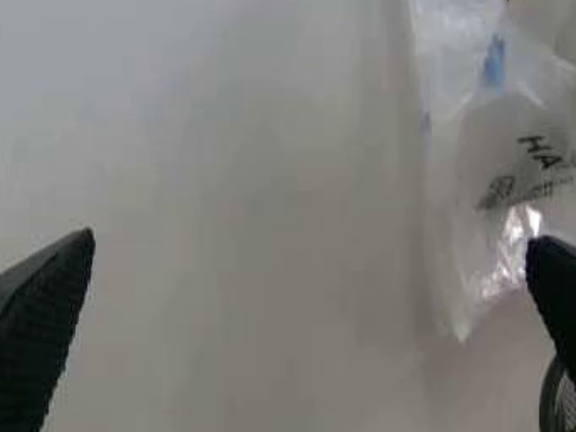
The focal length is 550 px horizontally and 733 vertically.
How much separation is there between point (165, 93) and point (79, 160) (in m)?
0.08

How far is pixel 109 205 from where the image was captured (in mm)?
456

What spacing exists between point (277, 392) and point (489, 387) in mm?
226

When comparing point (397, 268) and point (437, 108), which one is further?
point (397, 268)

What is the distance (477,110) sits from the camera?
0.41 metres

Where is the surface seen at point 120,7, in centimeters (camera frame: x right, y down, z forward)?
(-13.1, -12.1, 42.5)

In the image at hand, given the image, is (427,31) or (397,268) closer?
(427,31)

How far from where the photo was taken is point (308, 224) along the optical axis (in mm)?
496

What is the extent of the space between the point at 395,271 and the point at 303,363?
111mm

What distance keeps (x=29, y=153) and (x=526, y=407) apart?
0.53m

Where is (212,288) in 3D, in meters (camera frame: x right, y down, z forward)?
(-0.068, 0.049, 0.491)

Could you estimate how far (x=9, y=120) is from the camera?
426 millimetres

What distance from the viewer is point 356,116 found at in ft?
1.59

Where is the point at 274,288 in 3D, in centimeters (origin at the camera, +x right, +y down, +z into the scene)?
(-1.2, 5.0, 50.3)

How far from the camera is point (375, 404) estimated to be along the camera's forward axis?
1.814ft

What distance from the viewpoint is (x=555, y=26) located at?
47.0 centimetres

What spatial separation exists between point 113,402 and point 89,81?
21.9 cm

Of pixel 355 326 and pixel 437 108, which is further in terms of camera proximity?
pixel 355 326

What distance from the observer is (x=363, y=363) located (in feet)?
1.77

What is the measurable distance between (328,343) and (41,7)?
330 millimetres

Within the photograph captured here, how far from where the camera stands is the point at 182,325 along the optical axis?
19.40 inches
